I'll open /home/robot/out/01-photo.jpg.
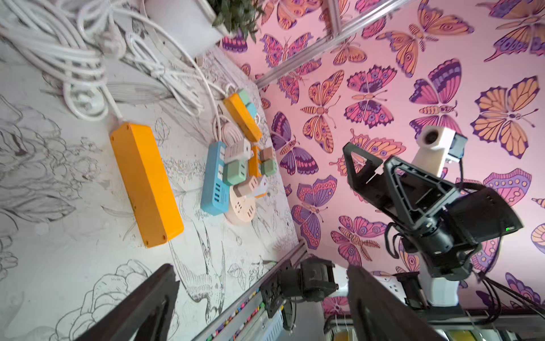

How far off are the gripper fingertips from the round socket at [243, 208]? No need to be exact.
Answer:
0.36 m
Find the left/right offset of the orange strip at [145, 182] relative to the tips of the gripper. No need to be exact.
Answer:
left: 0.15 m
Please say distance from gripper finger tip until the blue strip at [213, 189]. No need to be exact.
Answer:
0.30 m
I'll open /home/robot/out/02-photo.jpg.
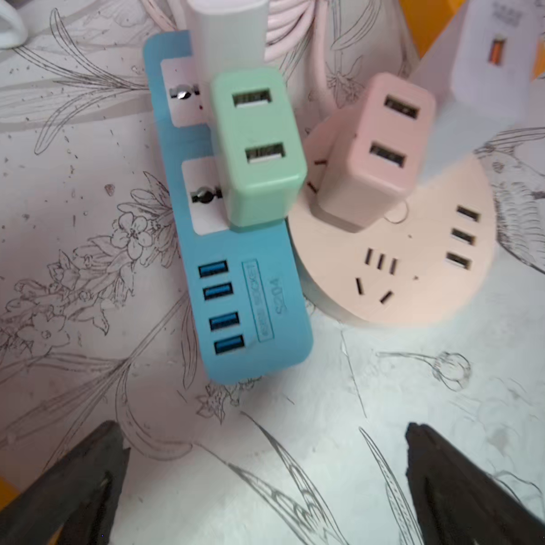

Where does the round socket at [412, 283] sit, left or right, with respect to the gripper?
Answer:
right
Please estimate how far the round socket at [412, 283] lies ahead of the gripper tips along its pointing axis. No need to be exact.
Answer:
0.06 m
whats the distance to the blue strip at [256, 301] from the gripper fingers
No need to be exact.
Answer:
0.05 m
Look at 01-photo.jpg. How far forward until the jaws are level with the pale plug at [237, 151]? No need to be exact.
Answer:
0.33 m
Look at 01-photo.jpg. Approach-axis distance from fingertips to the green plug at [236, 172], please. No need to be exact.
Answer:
0.29 m
